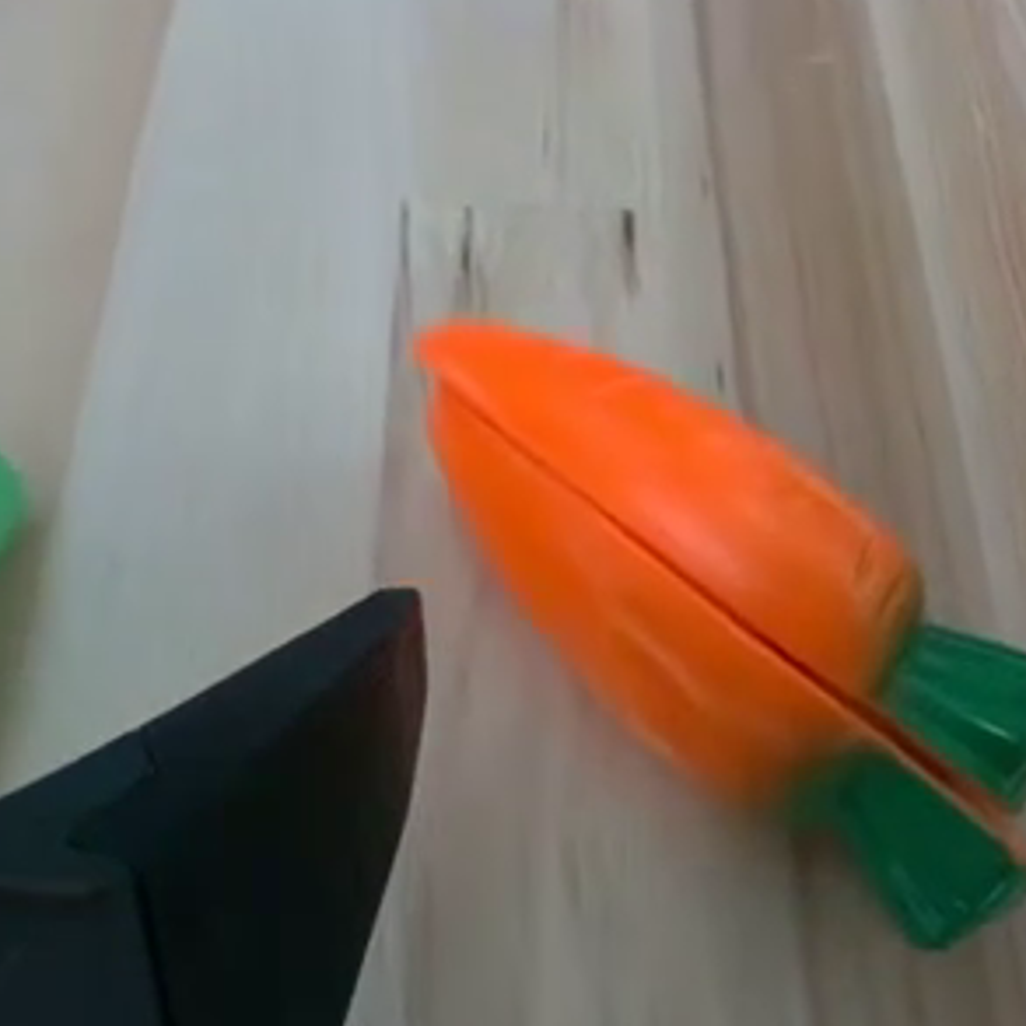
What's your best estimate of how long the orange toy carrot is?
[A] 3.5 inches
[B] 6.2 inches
A
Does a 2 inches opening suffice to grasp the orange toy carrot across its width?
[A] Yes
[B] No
A
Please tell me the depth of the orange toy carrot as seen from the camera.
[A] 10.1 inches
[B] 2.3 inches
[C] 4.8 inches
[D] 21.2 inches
C
